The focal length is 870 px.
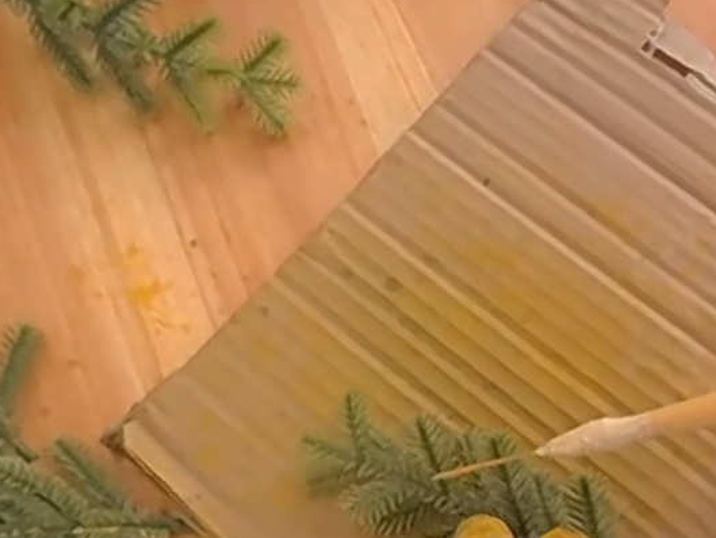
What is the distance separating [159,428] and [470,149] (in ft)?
0.48

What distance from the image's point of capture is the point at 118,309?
12.19 inches

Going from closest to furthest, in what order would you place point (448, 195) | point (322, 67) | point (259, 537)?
1. point (259, 537)
2. point (448, 195)
3. point (322, 67)

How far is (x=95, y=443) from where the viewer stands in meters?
0.29

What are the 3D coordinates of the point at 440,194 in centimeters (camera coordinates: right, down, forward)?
(3.0, -2.6, 31.3)

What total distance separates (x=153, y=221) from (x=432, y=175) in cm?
10.2

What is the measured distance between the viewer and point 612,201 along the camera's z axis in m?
0.31

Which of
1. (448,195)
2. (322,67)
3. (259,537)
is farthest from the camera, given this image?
(322,67)

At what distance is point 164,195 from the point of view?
12.91 inches

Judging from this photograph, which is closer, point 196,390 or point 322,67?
point 196,390

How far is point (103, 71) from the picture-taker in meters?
0.34

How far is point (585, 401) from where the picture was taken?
0.28m

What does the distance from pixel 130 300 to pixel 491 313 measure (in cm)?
12.6

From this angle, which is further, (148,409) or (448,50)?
(448,50)

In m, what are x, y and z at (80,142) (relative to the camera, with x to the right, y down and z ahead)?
(-0.103, -0.047, 0.339)

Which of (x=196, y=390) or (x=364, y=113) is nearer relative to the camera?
(x=196, y=390)

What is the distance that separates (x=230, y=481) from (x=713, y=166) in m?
0.20

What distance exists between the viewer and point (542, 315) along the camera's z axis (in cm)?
29.5

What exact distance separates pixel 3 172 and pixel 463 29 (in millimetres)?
183

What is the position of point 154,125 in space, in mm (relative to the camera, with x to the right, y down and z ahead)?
(-75, -53, 337)

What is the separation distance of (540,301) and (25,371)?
176mm

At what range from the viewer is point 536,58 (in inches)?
13.01

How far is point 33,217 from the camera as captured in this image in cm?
32.7
